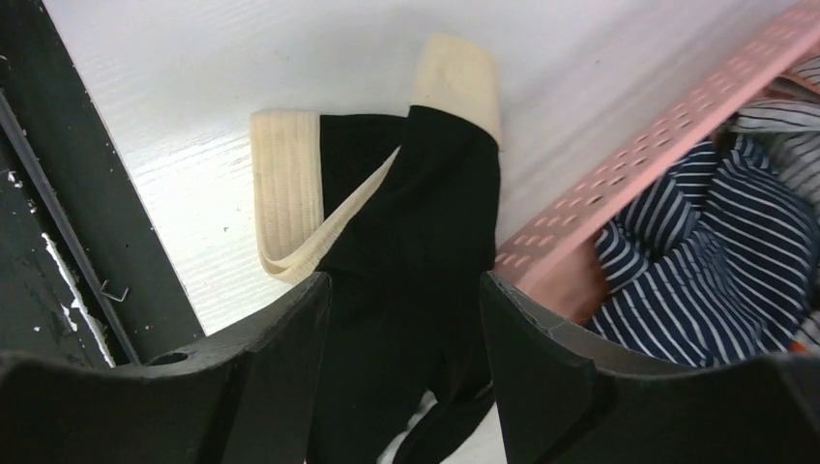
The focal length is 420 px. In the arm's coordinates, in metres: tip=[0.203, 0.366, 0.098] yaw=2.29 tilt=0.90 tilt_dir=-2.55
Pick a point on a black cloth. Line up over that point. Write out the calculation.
Black cloth: at (411, 253)
Where the gripper would land: (388, 269)
Error right in the image ≈ 0.011 m
Error up in the image ≈ 0.006 m
Image right, in the arm's axes = (cos(yaw), sin(yaw)) = (cos(2.29), sin(2.29)) = (-0.659, 0.752)
Image up, in the arm's axes = (-sin(yaw), cos(yaw)) = (-0.752, -0.659)
Move = error right × image right + error up × image up = 0.011 × (-0.659, 0.752) + 0.006 × (-0.752, -0.659) = (-0.012, 0.004) m
Target = tip + move = (0.203, 0.366) + (-0.012, 0.004) = (0.191, 0.370) m
Distance to move = √((-0.012)² + 0.004²) = 0.013 m
Lined up already (within 0.02 m)? 0.013 < 0.02, so yes
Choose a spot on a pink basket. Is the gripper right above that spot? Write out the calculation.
Pink basket: at (547, 246)
Where the gripper would land: (388, 269)
Error right in the image ≈ 0.064 m
Error up in the image ≈ 0.011 m
Image right, in the arm's axes = (cos(yaw), sin(yaw)) = (cos(2.29), sin(2.29)) = (-0.659, 0.752)
Image up, in the arm's axes = (-sin(yaw), cos(yaw)) = (-0.752, -0.659)
Move = error right × image right + error up × image up = 0.064 × (-0.659, 0.752) + 0.011 × (-0.752, -0.659) = (-0.050, 0.041) m
Target = tip + move = (0.203, 0.366) + (-0.050, 0.041) = (0.153, 0.407) m
Distance to move = √((-0.050)² + 0.041²) = 0.065 m
Lined up (within 0.02 m)? 0.065 ≥ 0.02, so no
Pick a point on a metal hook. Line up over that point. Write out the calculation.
Metal hook: at (118, 299)
Where the gripper would land: (388, 269)
Error right in the image ≈ -0.139 m
Error up in the image ≈ -0.019 m
Image right, in the arm's axes = (cos(yaw), sin(yaw)) = (cos(2.29), sin(2.29)) = (-0.659, 0.752)
Image up, in the arm's axes = (-sin(yaw), cos(yaw)) = (-0.752, -0.659)
Move = error right × image right + error up × image up = -0.139 × (-0.659, 0.752) + (-0.019) × (-0.752, -0.659) = (0.106, -0.092) m
Target = tip + move = (0.203, 0.366) + (0.106, -0.092) = (0.309, 0.274) m
Distance to move = √(0.106² + (-0.092)²) = 0.140 m
Lined up already (within 0.02 m)? 0.140 ≥ 0.02, so no
